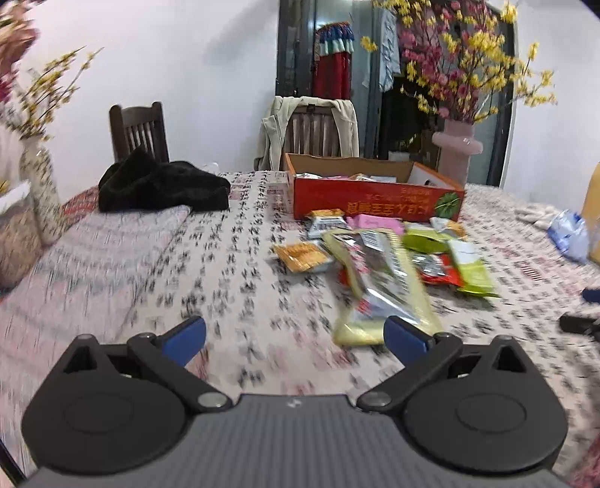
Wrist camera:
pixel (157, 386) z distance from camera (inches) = 2.3
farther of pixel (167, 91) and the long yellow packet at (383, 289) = pixel (167, 91)
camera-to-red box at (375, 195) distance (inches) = 16.9
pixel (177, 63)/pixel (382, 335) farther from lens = pixel (177, 63)
